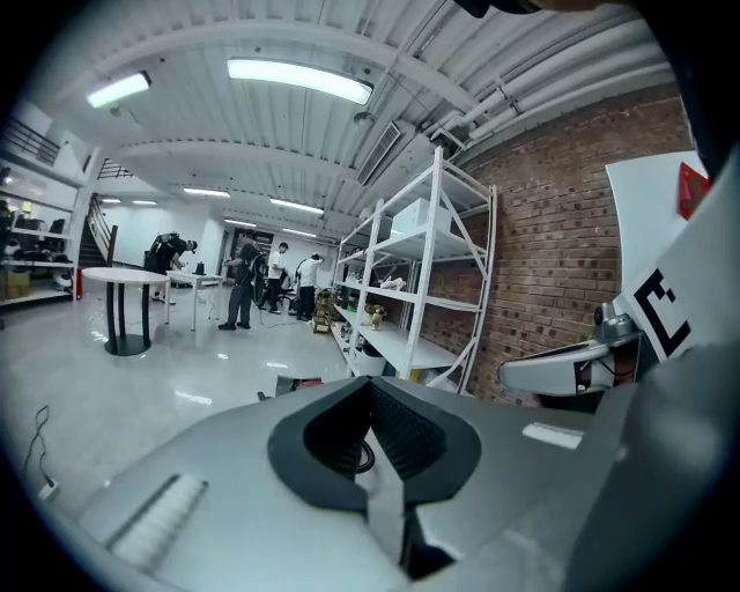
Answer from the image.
Question: I need to know if the vacuum cleaner near [304, 383] is closer than 2 feet to the camera. Yes or no?
Answer: No.

Question: I'd like to know which is nearer the camera: pixel [400, 183] or pixel [515, 183].
Answer: Pixel [515, 183].

Question: Tell me how far into the scene pixel [396, 349] sits, measured from the camera.
Answer: 4.1 feet.

